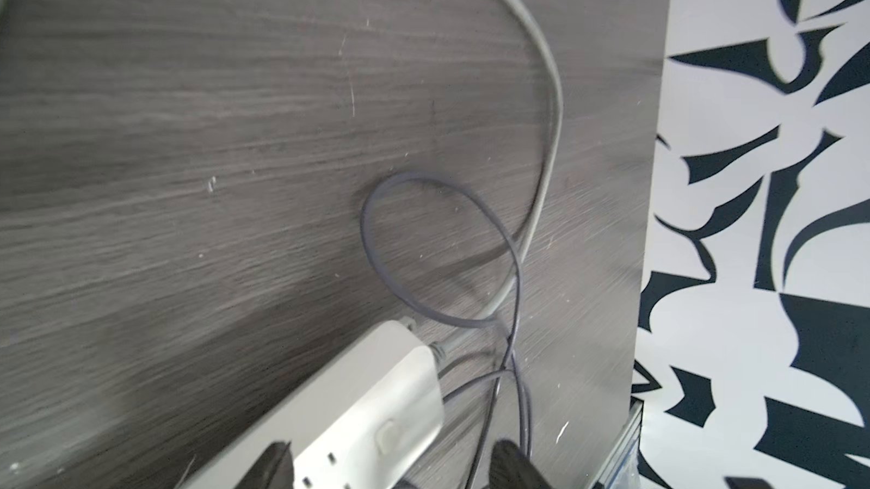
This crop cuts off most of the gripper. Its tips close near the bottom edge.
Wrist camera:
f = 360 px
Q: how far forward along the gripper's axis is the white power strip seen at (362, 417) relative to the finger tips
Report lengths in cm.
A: 4.7 cm from the fingertips.
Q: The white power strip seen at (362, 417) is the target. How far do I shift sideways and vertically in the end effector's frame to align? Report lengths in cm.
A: It's 1.0 cm to the left and 3.8 cm down in the gripper's frame.
